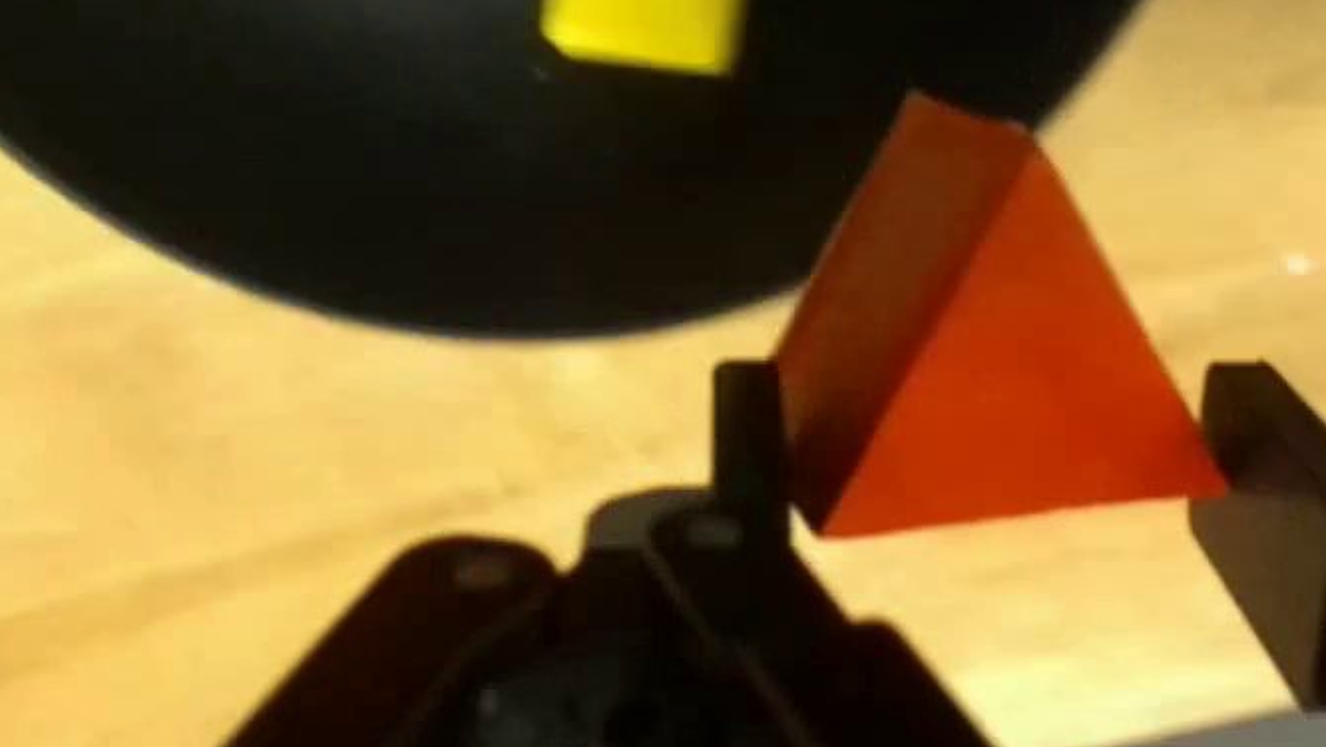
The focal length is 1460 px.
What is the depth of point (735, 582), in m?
0.116
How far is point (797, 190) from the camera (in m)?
0.215
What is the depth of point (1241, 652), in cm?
37.4
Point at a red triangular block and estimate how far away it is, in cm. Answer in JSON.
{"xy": [980, 399], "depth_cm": 15.0}
